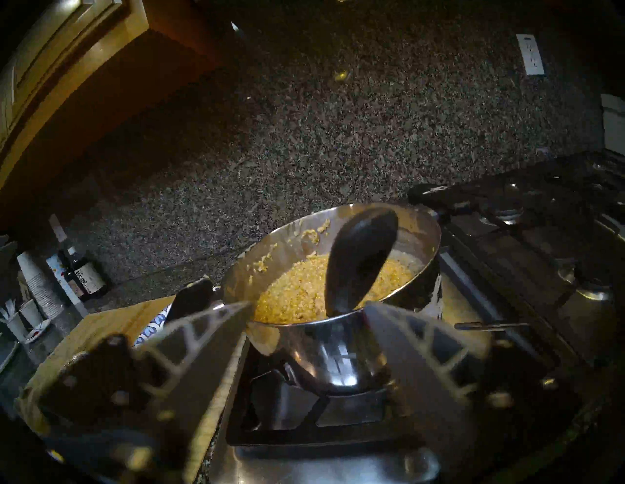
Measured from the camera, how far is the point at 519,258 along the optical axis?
304 millimetres

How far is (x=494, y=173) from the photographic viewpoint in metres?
0.559

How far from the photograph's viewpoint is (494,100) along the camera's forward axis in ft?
1.588

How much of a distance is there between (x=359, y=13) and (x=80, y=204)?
39.16 inches

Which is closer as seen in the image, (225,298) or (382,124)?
(225,298)

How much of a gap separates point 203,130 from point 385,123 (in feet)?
1.469

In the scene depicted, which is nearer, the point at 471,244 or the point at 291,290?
the point at 291,290

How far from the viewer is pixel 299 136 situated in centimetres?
56.3

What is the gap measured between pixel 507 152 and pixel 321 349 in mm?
703

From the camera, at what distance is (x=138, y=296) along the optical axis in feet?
2.091

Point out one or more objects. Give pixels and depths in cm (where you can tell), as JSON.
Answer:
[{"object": "steel pot", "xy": [338, 351], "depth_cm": 14.2}, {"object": "black spoon", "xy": [362, 256]}, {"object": "oatmeal", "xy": [293, 290], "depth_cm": 27.1}]

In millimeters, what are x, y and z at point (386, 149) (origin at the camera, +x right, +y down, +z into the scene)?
(189, -219, 561)

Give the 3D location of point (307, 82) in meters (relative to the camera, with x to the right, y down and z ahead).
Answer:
(-0.003, -0.358, 0.510)

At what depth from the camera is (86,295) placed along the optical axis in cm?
74.5

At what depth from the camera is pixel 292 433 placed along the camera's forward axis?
17.1cm

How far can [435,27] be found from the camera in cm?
43.0

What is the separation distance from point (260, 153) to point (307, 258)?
14.75 inches

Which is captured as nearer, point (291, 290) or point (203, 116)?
point (291, 290)
